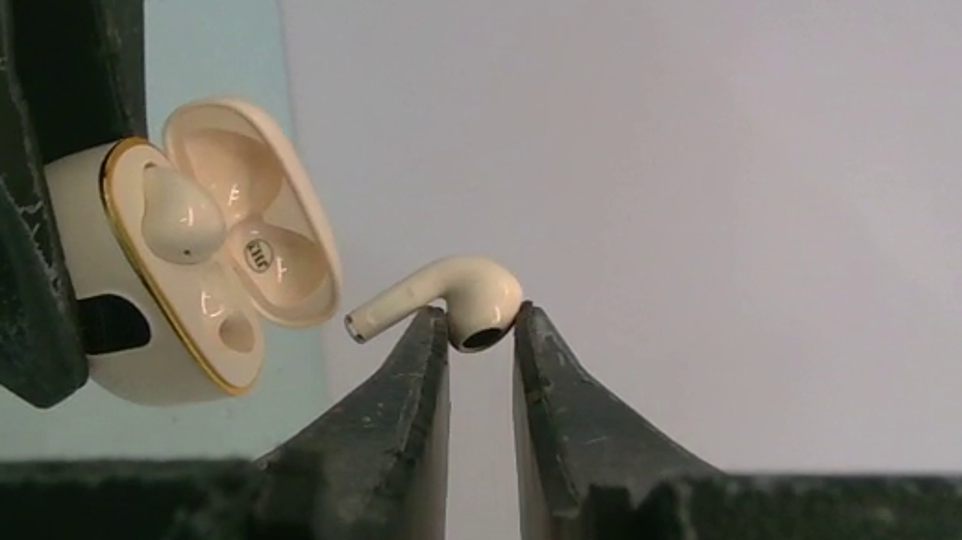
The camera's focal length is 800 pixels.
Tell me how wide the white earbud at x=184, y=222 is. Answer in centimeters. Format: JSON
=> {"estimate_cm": 1.3}
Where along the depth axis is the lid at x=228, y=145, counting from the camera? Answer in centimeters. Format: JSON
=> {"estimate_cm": 14.8}
